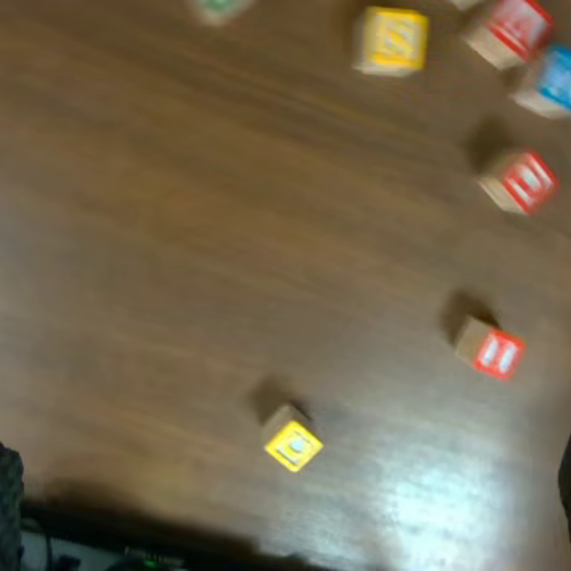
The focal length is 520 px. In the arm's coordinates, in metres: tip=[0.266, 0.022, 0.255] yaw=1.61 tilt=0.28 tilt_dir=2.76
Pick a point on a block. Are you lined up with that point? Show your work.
Block: at (294, 444)
Spot straight below the gripper: (230, 257)
Offset right in the image ≈ 0.042 m
Offset up in the image ≈ -0.131 m
Image right, in the arm's axes = (cos(yaw), sin(yaw)) = (cos(1.61), sin(1.61)) = (-0.039, 0.999)
Image up, in the arm's axes = (-sin(yaw), cos(yaw)) = (-0.999, -0.039)
Move = offset right × image right + offset up × image up = 0.042 × (-0.039, 0.999) + (-0.131) × (-0.999, -0.039) = (0.129, 0.047) m
Goal = tip + move = (0.266, 0.022) + (0.129, 0.047) = (0.395, 0.069) m
Distance to move = √(0.129² + 0.047²) = 0.137 m
Lined up (within 0.02 m)? 0.137 ≥ 0.02, so no
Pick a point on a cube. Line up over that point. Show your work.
Cube: at (562, 73)
Spot straight below the gripper: (230, 257)
Offset right in the image ≈ 0.210 m
Offset up in the image ≈ 0.120 m
Image right, in the arm's axes = (cos(yaw), sin(yaw)) = (cos(1.61), sin(1.61)) = (-0.039, 0.999)
Image up, in the arm's axes = (-sin(yaw), cos(yaw)) = (-0.999, -0.039)
Move = offset right × image right + offset up × image up = 0.210 × (-0.039, 0.999) + 0.120 × (-0.999, -0.039) = (-0.128, 0.205) m
Goal = tip + move = (0.266, 0.022) + (-0.128, 0.205) = (0.138, 0.227) m
Distance to move = √((-0.128)² + 0.205²) = 0.242 m
Lined up before moving (within 0.02 m)? 0.242 ≥ 0.02, so no
